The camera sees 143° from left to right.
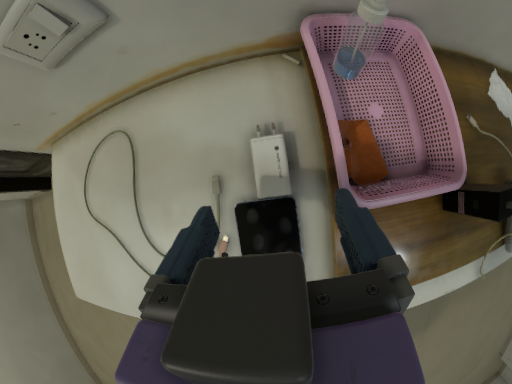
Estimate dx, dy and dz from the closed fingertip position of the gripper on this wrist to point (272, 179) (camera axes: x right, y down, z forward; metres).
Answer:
(0.004, -0.030, 0.064)

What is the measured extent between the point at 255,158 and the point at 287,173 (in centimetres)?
3.9

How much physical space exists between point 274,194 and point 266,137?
0.207ft

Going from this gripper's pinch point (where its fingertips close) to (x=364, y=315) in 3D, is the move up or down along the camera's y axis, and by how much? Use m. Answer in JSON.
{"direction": "down", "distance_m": 0.022}

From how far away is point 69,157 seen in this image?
314 mm

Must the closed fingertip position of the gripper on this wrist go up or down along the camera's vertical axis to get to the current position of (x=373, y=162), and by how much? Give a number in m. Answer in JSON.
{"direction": "up", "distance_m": 0.050}

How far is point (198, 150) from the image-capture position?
262 mm

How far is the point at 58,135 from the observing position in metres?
0.302

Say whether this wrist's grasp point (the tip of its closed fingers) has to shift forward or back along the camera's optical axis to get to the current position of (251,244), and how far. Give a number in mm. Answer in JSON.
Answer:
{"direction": "forward", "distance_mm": 91}

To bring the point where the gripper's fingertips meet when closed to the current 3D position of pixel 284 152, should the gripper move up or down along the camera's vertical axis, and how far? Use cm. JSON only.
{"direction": "up", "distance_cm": 5.9}

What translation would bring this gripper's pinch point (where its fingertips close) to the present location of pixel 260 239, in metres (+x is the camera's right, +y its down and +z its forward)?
(-0.008, 0.042, 0.089)

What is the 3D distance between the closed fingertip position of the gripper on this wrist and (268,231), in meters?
0.093

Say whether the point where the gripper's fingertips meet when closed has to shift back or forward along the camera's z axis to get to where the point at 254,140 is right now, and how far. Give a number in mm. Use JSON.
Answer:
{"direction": "forward", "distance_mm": 65}

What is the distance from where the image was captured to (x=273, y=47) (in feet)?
0.735

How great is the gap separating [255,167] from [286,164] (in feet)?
0.112

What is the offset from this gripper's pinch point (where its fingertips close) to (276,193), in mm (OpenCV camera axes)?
(8, -15, 64)

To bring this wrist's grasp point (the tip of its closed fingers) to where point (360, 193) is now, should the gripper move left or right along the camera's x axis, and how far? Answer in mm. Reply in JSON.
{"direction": "right", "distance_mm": 88}

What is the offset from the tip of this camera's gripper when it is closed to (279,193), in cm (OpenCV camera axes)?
(1.2, -1.5, 6.4)

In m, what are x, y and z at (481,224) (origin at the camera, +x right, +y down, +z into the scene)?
(0.358, 0.052, 0.180)

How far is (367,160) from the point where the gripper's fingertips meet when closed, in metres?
0.134
